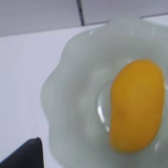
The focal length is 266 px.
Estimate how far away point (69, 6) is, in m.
0.32
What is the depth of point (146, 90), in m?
0.31
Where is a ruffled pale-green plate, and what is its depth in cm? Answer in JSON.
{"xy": [77, 74], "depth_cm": 32.9}
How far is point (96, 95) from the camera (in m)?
0.36
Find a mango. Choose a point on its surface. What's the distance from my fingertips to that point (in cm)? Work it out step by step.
Where the fingertips would meet: at (110, 164), depth ≈ 12.0 cm
Mango: at (137, 105), depth ≈ 30.5 cm
Ahead = object depth - fingertip depth = 30.5 - 12.0 = 18.5 cm
Right of the fingertips ≈ 3.5 cm
Down from the fingertips ≈ -1.3 cm
Total distance = √(ahead² + right² + down²) = √(18.5² + 3.5² + (-1.3)²) = 18.9 cm
